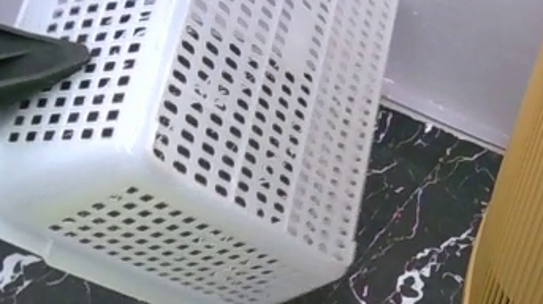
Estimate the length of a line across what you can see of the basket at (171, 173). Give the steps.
Actual size: about 23.6 cm
Edges: (22, 7), (372, 131)
Size in the image = sqrt((372 - 22)^2 + (131 - 7)^2) = 371 px
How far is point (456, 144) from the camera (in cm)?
66.6
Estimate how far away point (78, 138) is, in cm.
34.1
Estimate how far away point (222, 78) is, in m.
0.376
